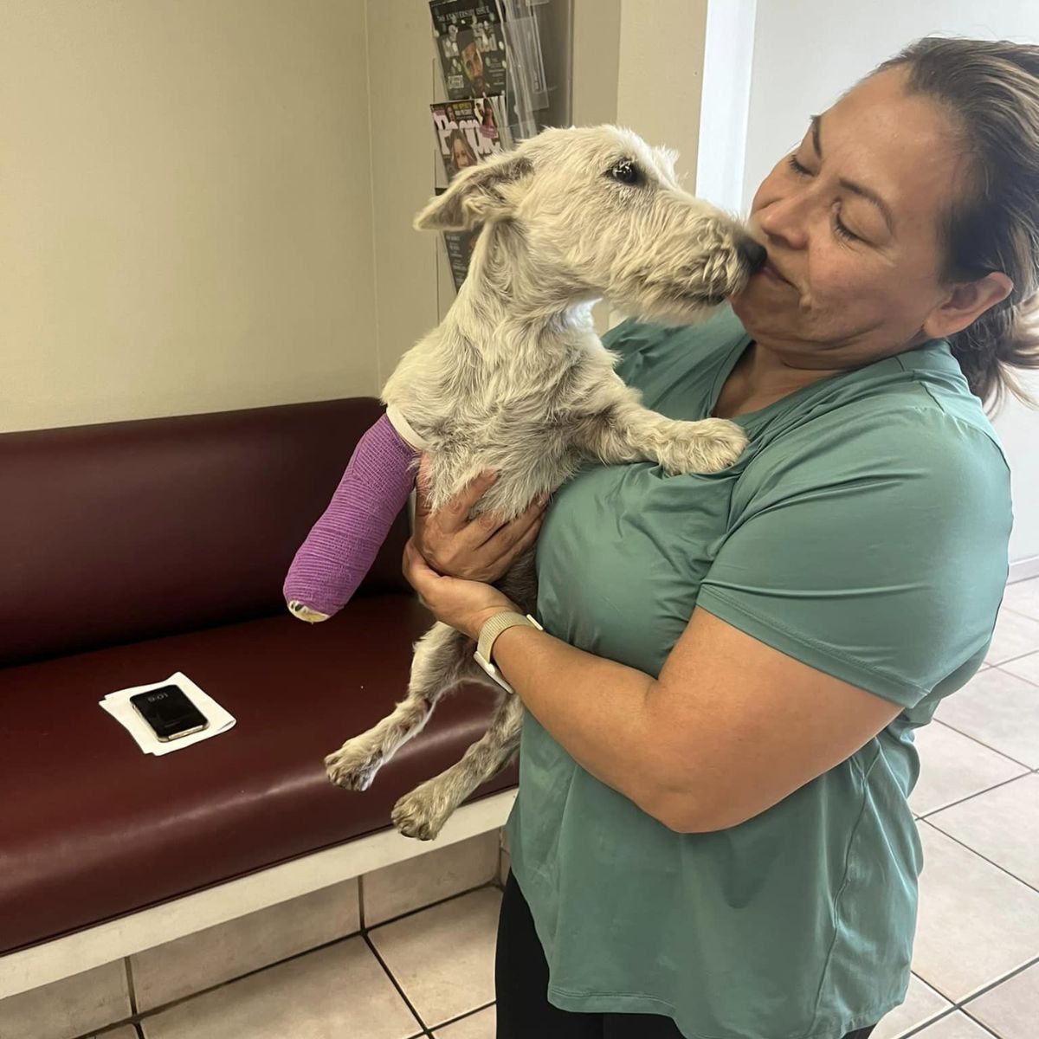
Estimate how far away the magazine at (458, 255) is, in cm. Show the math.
Opposite edges: (446, 232), (456, 292)
Actual size across the line of sight ≈ 15.9 cm
Size in the image = √((456 - 446)² + (292 - 232)²) = 61 px
Focal length ≈ 900 px
Distance = focal length · actual size / size in the image = 900 · 15.9 / 61 = 234.6 cm
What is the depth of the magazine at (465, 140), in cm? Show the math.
Opposite edges: (433, 103), (450, 181)
Actual size across the line of sight ≈ 19.2 cm
Size in the image = √((450 - 433)² + (181 - 103)²) = 80 px
Distance = focal length · actual size / size in the image = 900 · 19.2 / 80 = 216.0 cm
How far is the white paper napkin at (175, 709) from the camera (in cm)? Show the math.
Opposite edges: (98, 703), (235, 724)
Actual size across the line of sight ≈ 32.1 cm
Size in the image = √((235 - 98)² + (724 - 703)²) = 139 px
Distance = focal length · actual size / size in the image = 900 · 32.1 / 139 = 207.8 cm
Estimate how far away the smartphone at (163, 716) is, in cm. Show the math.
Opposite edges: (129, 700), (207, 725)
Actual size across the line of sight ≈ 19.0 cm
Size in the image = √((207 - 129)² + (725 - 700)²) = 82 px
Distance = focal length · actual size / size in the image = 900 · 19.0 / 82 = 208.5 cm
